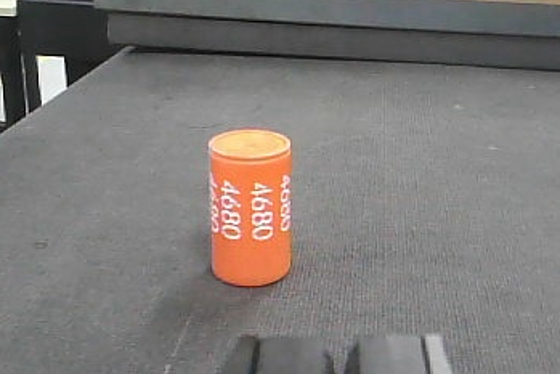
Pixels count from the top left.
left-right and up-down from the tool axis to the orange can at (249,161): Left by 37 millimetres, down by 83 millimetres.
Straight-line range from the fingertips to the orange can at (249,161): 306 millimetres.
